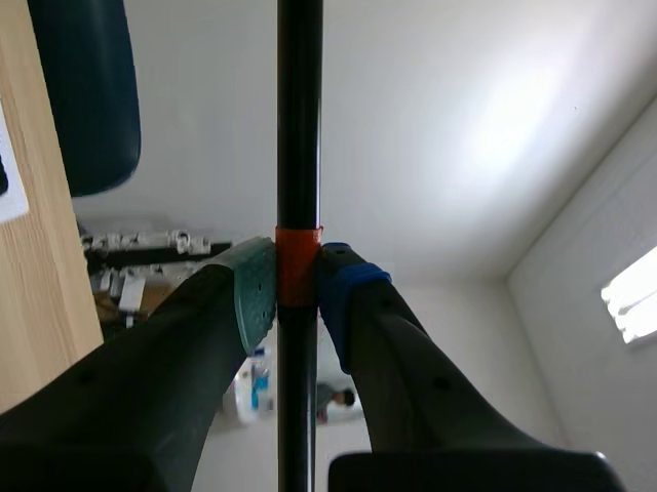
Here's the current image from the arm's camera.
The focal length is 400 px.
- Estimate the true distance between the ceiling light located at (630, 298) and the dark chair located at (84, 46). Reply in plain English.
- Around 231.9 cm, point to point.
